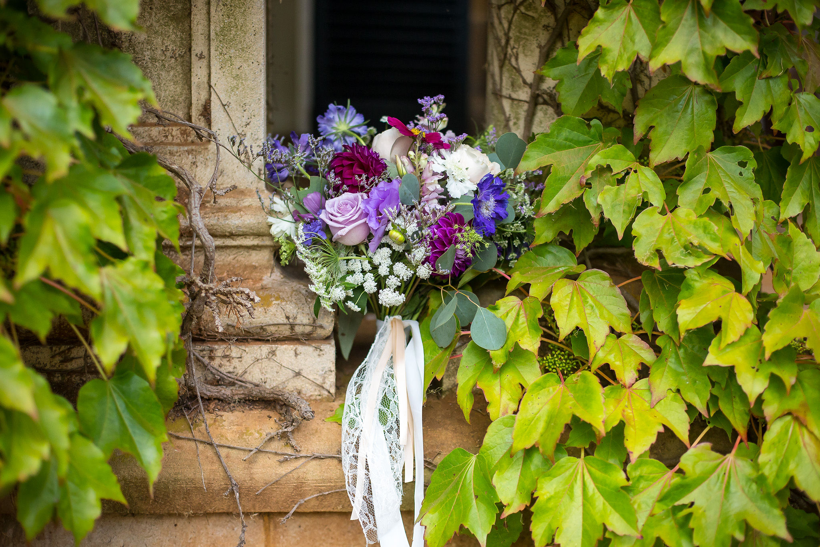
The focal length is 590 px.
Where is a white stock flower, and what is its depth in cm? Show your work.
Pixel: (464, 169)
Edges: (435, 170), (500, 166)
Size in pixels = √((500 - 435)² + (170 - 166)²) = 65 px
Physical size ≈ 8.0 cm
Depth = focal length × physical size / size in pixels = 590 × 8.0 / 65 = 72.6 cm
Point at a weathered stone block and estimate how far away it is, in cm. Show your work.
Pixel: (279, 364)
Edges: (193, 348), (334, 372)
Size in pixels = √((334 - 193)² + (372 - 348)²) = 143 px
Physical size ≈ 19.5 cm
Depth = focal length × physical size / size in pixels = 590 × 19.5 / 143 = 80.5 cm
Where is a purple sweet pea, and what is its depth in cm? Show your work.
Pixel: (381, 208)
Edges: (370, 252), (388, 180)
Size in pixels = √((388 - 370)² + (252 - 180)²) = 74 px
Physical size ≈ 8.7 cm
Depth = focal length × physical size / size in pixels = 590 × 8.7 / 74 = 69.4 cm
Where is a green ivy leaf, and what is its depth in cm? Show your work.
Pixel: (133, 315)
Edges: (132, 258), (151, 381)
Size in pixels = √((151 - 132)² + (381 - 258)²) = 124 px
Physical size ≈ 10.2 cm
Depth = focal length × physical size / size in pixels = 590 × 10.2 / 124 = 48.5 cm
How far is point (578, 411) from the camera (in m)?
0.618
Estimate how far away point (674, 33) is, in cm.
61.6
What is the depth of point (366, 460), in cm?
69.6
